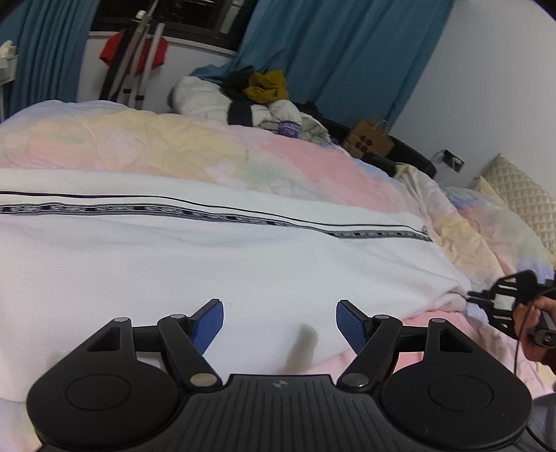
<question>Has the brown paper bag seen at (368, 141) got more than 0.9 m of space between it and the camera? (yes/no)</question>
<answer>Yes.</answer>
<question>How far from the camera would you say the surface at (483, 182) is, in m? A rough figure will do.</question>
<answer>1.2</answer>
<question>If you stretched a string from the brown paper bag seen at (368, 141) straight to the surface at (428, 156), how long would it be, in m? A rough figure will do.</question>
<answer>0.5</answer>
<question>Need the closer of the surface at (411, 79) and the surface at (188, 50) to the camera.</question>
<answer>surface at (188, 50)</answer>
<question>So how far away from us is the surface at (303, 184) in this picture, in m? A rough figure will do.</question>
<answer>0.5</answer>
